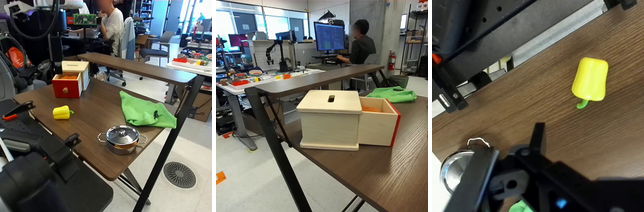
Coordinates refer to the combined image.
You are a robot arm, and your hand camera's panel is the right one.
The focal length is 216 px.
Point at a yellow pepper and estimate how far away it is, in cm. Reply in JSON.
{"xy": [590, 79], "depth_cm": 30.2}
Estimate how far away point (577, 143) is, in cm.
36.6
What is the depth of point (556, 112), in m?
0.351
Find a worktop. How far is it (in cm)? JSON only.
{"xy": [612, 141], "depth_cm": 36.1}
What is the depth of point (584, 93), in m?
0.305
